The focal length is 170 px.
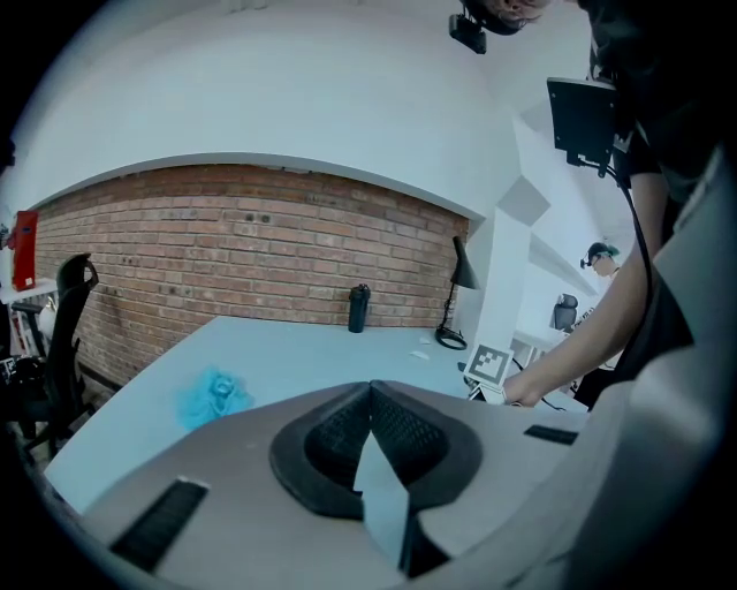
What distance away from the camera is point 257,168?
0.583m

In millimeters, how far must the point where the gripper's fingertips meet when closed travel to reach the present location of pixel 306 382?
357

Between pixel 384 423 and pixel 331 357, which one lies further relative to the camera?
pixel 331 357

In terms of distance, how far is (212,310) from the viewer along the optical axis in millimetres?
624

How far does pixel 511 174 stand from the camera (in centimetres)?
61.3

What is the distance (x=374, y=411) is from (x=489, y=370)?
22.3 centimetres

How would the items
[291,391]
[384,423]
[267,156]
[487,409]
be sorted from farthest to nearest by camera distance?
[267,156] → [291,391] → [384,423] → [487,409]

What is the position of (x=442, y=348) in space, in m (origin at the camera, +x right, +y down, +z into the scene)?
(0.322, 0.242, 0.693)

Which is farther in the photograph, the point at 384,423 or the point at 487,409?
the point at 384,423

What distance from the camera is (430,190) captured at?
26.77 inches

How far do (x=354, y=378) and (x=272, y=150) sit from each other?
816mm

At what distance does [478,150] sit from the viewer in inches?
27.89

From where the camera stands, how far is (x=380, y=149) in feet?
1.933

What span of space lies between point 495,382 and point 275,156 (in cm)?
88.1

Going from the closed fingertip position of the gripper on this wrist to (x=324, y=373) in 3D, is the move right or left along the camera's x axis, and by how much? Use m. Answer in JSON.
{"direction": "left", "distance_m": 0.125}

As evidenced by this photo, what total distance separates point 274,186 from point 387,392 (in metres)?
0.845

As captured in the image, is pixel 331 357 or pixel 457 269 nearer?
pixel 331 357

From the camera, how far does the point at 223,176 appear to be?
544 millimetres

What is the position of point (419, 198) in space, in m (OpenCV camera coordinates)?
(0.269, -0.487, 0.818)

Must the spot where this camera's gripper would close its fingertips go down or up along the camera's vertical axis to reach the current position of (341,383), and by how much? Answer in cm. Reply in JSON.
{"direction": "down", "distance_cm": 17.7}

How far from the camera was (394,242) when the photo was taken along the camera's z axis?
819 mm

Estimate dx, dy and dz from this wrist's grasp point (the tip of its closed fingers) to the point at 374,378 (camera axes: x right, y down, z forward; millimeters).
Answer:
(11, 183, 336)

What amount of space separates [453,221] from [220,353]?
1.192 meters

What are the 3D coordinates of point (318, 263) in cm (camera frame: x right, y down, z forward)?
(-21.6, -12.7, 73.5)

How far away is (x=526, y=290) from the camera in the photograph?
1.236m

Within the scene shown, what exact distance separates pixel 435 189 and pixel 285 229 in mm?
686

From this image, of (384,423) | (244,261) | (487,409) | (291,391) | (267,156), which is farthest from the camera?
(244,261)
